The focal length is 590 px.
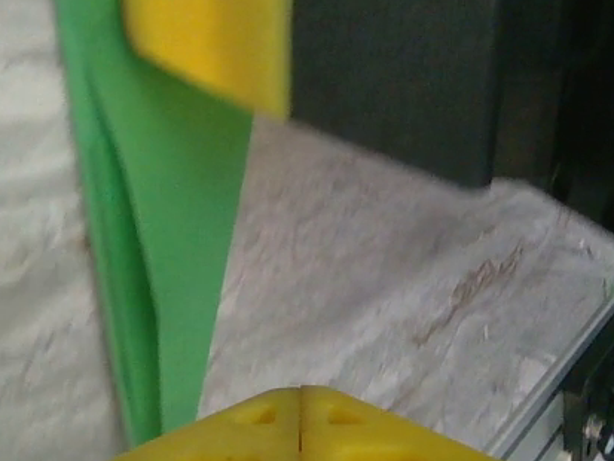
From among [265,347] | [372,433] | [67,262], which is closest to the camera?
[372,433]

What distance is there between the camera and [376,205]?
0.175 m

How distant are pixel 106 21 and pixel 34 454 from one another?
85 mm

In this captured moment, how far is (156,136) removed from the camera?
11.7cm

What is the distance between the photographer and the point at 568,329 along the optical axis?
0.308 meters

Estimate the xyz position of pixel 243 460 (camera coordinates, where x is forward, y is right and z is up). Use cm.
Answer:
(7.2, -0.8, -2.8)

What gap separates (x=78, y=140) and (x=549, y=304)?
0.798 feet

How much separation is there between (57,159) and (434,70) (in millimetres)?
69

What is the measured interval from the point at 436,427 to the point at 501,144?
16.0cm

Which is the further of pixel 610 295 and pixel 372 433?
pixel 610 295

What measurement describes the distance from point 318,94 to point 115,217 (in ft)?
0.170

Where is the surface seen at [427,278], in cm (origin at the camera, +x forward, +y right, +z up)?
(20.3, 4.1, -1.6)

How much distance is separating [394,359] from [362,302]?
0.103ft

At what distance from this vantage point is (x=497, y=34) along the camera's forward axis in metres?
0.083

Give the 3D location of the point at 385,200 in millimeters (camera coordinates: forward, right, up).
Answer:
(177, 24, 9)

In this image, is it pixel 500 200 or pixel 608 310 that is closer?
pixel 500 200

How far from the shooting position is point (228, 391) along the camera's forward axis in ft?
0.486

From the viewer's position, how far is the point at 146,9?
0.327ft

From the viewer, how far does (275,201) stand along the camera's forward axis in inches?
5.75

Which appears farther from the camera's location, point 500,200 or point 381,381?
point 500,200

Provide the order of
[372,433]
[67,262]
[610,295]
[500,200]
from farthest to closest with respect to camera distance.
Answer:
1. [610,295]
2. [500,200]
3. [67,262]
4. [372,433]

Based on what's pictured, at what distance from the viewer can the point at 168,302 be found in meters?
0.128

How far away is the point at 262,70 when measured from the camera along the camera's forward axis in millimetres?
87
